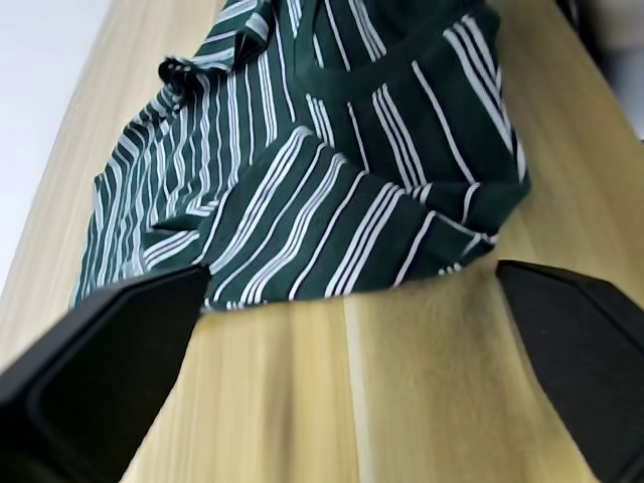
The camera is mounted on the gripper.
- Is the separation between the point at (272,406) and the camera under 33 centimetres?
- Yep.
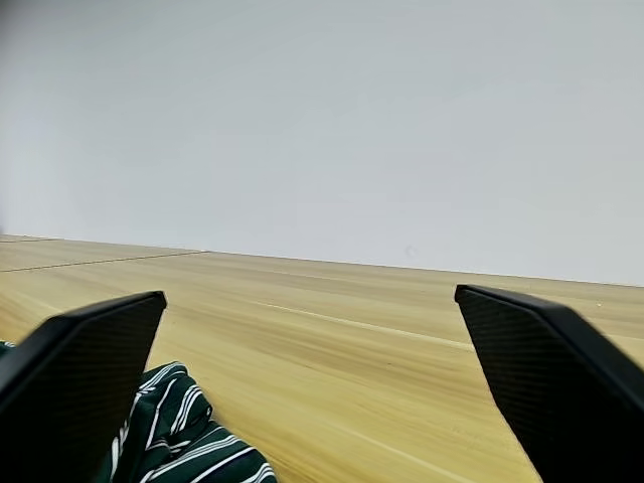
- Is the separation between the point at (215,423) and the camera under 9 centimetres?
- Nope.
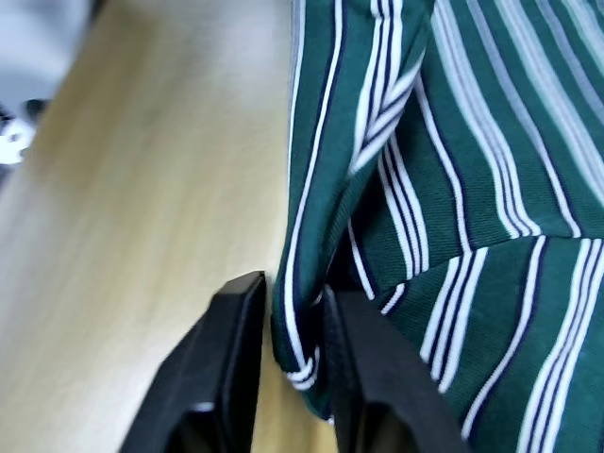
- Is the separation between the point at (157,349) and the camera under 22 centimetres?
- Yep.
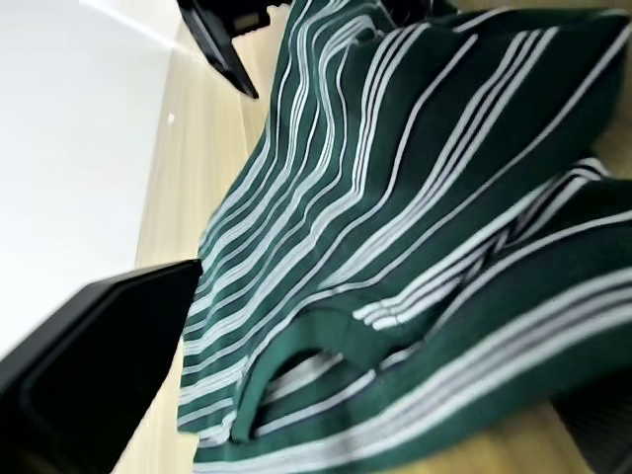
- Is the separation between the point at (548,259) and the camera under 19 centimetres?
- Yep.
